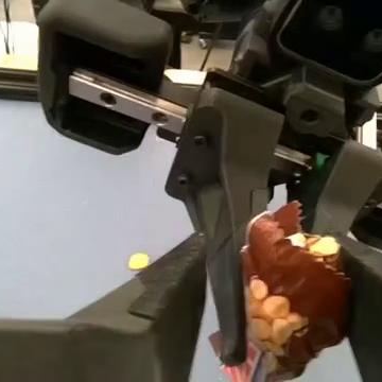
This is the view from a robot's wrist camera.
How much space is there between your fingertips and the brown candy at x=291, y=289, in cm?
My estimate: 2.3 cm.
